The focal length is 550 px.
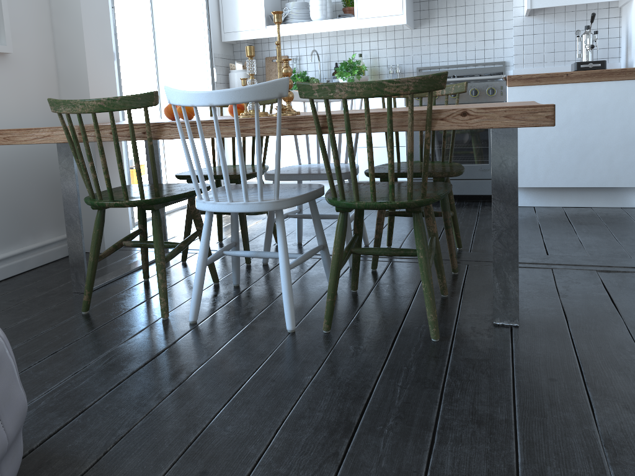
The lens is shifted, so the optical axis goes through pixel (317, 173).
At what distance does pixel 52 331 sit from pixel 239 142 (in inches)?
38.3

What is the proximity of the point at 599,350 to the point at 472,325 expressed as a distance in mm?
379

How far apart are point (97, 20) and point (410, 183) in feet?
7.03

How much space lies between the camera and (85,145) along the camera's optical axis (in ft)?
6.43

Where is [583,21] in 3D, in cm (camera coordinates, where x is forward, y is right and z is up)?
(399, 194, 111)

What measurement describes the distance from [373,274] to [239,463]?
1.31 metres

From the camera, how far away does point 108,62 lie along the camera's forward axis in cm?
305

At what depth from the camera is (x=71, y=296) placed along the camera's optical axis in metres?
2.31

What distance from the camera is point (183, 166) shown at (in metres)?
14.4

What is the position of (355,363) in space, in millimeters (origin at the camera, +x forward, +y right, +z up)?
(1584, 109, -553)

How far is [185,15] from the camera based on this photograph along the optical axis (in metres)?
14.6

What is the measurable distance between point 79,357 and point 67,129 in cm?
82

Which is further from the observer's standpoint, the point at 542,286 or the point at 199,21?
the point at 199,21

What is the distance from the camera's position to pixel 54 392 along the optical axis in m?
1.51

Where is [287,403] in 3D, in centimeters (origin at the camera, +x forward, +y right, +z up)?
(139, -8, -59)

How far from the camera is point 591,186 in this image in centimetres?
348

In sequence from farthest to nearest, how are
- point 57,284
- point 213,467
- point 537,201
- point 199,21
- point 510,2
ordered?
point 199,21 > point 510,2 > point 537,201 > point 57,284 > point 213,467

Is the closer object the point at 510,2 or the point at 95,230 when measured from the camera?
the point at 95,230

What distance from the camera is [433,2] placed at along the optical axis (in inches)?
175

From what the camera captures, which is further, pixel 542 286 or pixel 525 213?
pixel 525 213

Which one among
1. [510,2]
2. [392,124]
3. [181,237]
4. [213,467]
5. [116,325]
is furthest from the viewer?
[510,2]

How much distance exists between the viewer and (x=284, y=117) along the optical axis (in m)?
1.78

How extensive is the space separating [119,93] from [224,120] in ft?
5.55
